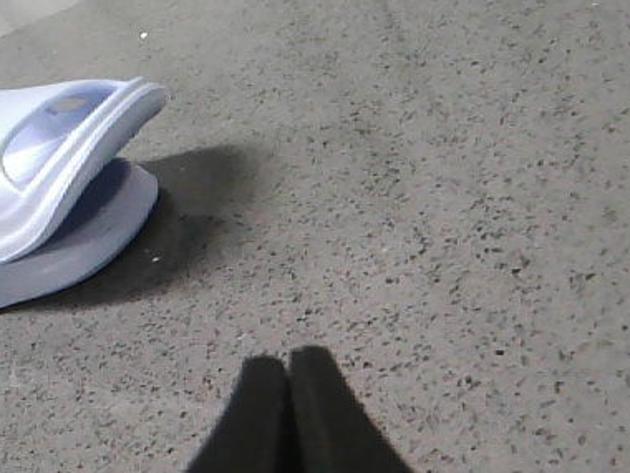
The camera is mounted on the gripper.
<question>For the point at 281,130 and the point at 591,110, how much farther from the camera is the first? A rough figure will do.</question>
<answer>By about 10 centimetres.</answer>
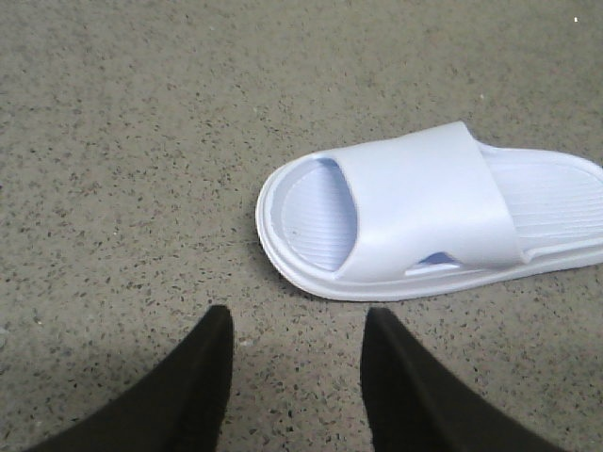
<question>For the point at 138,46 and the point at 524,206, how much farther from the camera is the first? A rough figure will do.</question>
<answer>By about 8 centimetres.</answer>
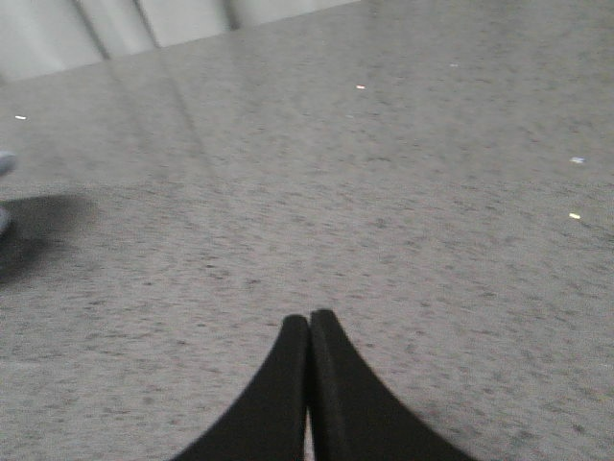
<question>For the point at 187,23 and the point at 221,338, how much farther from the camera is the first? A rough figure will do.</question>
<answer>By about 33 centimetres.</answer>
